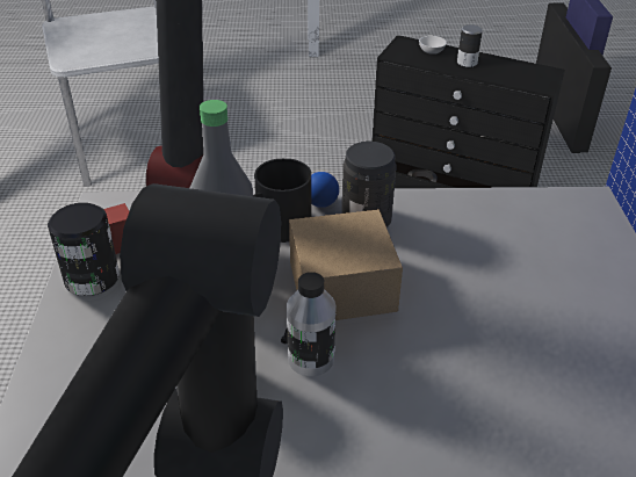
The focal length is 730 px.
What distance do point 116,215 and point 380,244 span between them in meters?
0.38

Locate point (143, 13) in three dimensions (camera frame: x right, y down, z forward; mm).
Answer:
(-636, -821, 2651)

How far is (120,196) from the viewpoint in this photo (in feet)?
3.87

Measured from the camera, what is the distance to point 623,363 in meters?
0.92

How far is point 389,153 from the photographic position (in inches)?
41.67

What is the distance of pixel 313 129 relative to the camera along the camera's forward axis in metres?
2.92

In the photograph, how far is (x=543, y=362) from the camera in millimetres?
921

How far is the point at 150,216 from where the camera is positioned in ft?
1.58

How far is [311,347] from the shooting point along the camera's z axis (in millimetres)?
870

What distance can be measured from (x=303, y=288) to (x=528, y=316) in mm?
342

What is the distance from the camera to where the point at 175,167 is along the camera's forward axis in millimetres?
993

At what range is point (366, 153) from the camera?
105.8cm

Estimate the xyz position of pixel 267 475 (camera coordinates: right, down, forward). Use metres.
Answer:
(-0.042, 0.200, 0.626)

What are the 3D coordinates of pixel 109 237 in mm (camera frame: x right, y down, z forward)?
(-277, -2, 984)

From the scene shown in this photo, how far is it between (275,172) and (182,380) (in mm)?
589

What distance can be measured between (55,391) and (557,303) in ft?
2.17

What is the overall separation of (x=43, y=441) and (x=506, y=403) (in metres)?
0.57
